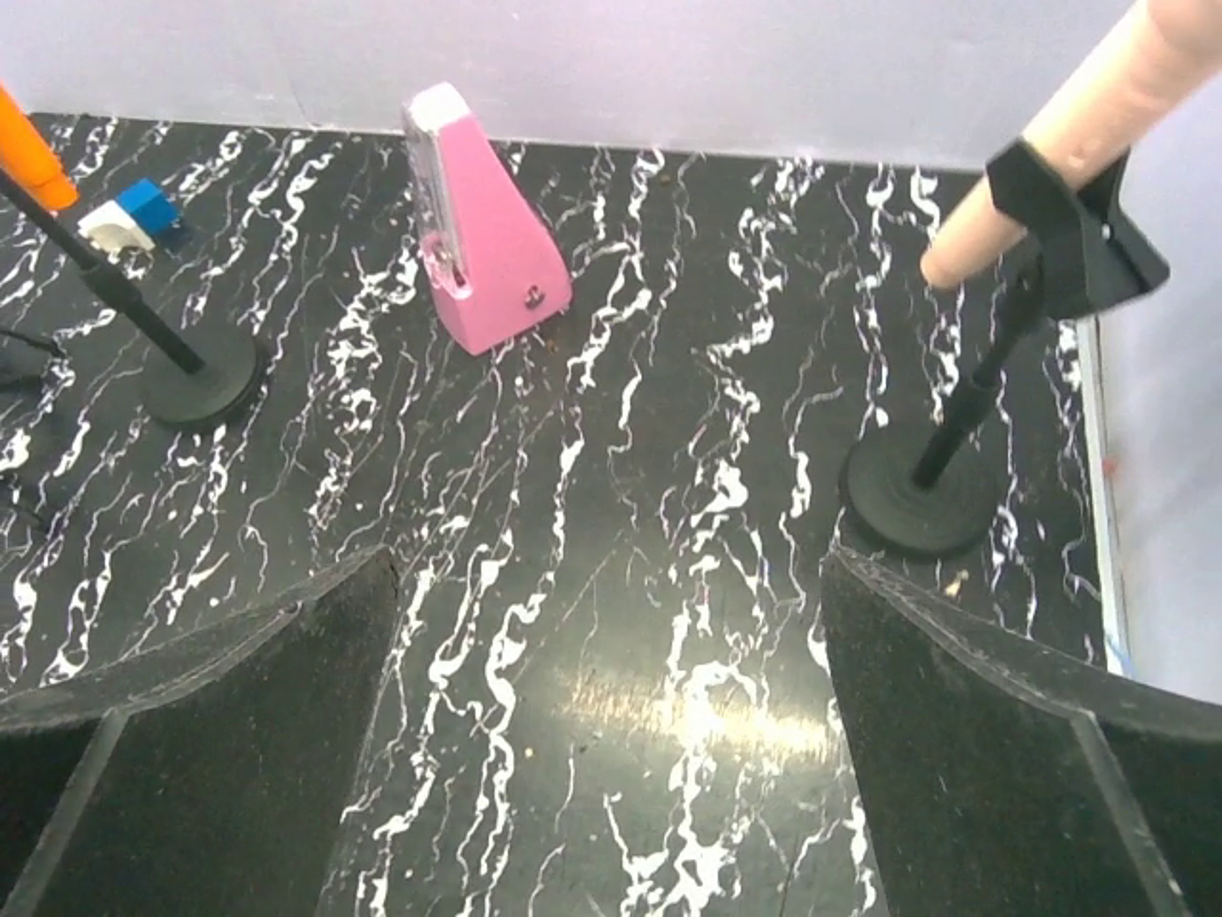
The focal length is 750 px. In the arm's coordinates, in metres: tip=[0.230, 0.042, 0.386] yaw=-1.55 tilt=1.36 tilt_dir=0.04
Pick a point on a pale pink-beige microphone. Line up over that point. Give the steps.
Pale pink-beige microphone: pixel (1159, 52)
Spot straight below the gripper: (664, 774)
Gap right in the image ≈ 0.178 m
Gap up in the image ≈ 0.178 m
Image right, in the arm's axes = (cos(yaw), sin(yaw)) = (cos(-1.55), sin(-1.55)) = (0.021, -1.000)
Image up, in the arm's axes = (-sin(yaw), cos(yaw)) = (1.000, 0.021)
Move = gap right · image right + gap up · image up = 0.178 · (0.021, -1.000) + 0.178 · (1.000, 0.021) = (0.182, -0.174) m
Target = tip + move = (0.230, 0.042) + (0.182, -0.174) = (0.412, -0.132) m
Length of the move = √(0.182² + (-0.174)²) = 0.252 m
Lined up before the move (within 0.02 m)? 0.252 ≥ 0.02, so no
